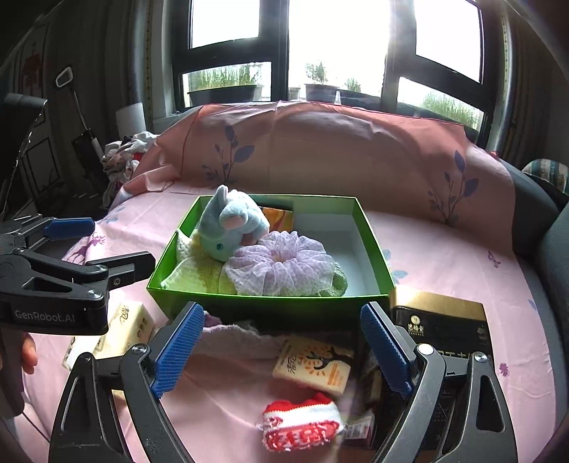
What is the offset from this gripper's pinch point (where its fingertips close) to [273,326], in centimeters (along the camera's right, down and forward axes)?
(-1.2, 5.8, 11.0)

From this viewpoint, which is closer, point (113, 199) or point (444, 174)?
point (444, 174)

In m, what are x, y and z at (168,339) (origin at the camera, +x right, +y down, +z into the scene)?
(-0.048, 0.040, 0.076)

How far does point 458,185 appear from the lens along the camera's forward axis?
1.296 feet

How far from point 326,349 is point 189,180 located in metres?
0.559

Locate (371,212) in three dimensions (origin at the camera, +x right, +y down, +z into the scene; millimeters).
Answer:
(201, -71, 462)

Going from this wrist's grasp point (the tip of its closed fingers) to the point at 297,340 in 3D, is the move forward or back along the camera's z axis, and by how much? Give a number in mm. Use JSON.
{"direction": "forward", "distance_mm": 88}

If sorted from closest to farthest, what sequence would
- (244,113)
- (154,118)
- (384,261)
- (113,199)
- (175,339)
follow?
(175,339) → (384,261) → (244,113) → (113,199) → (154,118)

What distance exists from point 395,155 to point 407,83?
82.7cm

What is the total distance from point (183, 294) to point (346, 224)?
0.283 metres

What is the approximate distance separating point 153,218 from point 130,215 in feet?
0.256

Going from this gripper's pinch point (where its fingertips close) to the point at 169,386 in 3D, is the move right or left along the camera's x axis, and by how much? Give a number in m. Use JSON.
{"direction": "left", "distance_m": 0.046}

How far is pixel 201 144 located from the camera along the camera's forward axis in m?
0.549

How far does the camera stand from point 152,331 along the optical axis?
23.5 centimetres

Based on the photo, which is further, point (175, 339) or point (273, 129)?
point (273, 129)

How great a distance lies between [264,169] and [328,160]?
163 mm

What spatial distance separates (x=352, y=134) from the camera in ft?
1.512

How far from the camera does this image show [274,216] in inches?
13.71

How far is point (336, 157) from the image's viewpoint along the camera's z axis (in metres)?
0.484

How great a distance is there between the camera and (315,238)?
38.5 cm

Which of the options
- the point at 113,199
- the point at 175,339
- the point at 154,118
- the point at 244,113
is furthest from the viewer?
the point at 154,118

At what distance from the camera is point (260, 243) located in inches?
11.68

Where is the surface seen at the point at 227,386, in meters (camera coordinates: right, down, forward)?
(-0.059, 0.152, 0.193)

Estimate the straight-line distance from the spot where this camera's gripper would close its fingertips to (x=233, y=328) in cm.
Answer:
8.9

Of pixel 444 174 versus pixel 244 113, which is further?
pixel 244 113

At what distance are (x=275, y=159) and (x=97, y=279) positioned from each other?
0.502 meters

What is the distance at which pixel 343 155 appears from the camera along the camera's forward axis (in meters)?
0.478
